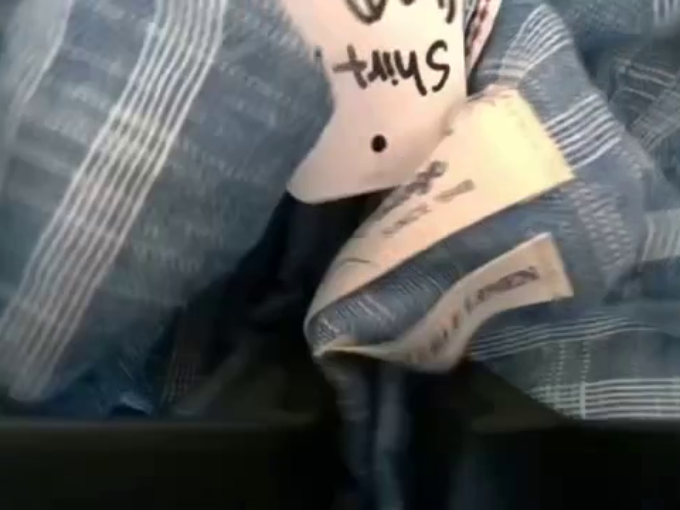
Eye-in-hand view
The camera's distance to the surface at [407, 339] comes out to 0.080 meters.
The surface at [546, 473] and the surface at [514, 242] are 0.041 meters apart.
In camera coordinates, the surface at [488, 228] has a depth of 0.081 meters.
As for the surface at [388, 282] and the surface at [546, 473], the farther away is the surface at [388, 282].
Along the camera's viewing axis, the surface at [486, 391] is 0.068 meters out.
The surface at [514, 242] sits 0.081 meters from the camera.
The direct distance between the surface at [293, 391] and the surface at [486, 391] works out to 0.028 meters.
